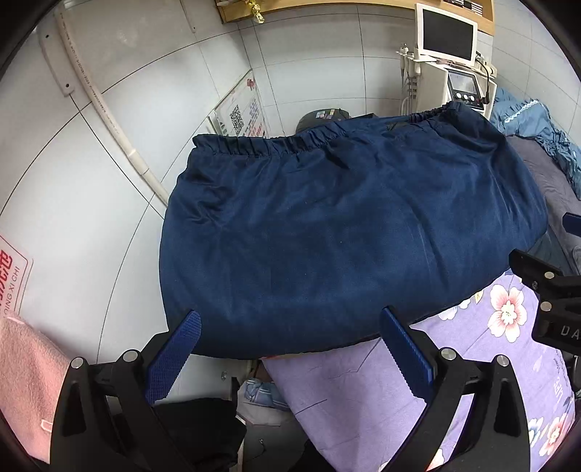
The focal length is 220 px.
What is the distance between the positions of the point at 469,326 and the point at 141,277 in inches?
36.02

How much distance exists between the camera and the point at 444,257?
216 mm

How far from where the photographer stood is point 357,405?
0.413 m

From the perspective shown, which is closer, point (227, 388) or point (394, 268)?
point (394, 268)

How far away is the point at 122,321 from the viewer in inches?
15.20

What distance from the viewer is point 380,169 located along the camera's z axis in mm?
272

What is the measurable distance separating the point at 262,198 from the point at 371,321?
7.61 inches

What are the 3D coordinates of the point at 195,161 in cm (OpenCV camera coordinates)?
(-13.4, -11.9, 28.6)

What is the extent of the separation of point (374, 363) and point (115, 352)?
61.9cm

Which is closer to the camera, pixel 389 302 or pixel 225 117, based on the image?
pixel 389 302

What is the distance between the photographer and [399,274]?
0.215 meters

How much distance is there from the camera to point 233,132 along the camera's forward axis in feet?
3.139

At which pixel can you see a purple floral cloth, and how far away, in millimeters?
(363, 392), 430 millimeters

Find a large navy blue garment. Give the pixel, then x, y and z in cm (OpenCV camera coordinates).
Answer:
(345,232), at (6.2, -1.2, 23.9)

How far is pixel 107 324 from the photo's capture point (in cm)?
34.1

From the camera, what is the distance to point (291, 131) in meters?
1.612

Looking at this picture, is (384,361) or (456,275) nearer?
(456,275)

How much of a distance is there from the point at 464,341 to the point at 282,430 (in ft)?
2.938

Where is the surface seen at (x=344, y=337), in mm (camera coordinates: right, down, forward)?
(60, 102, 225)
